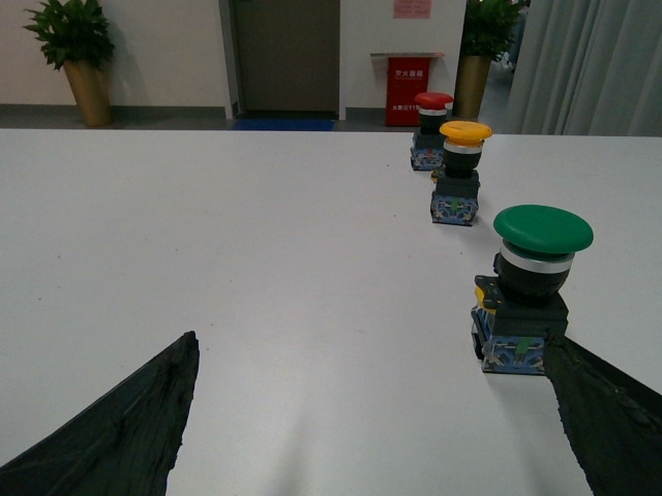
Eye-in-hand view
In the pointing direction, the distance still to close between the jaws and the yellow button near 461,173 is 23.1 cm.
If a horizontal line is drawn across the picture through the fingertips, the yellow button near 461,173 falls above it.
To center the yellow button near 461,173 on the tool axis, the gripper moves 9.2 cm right and 3.6 cm down.
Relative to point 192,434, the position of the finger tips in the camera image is higher.
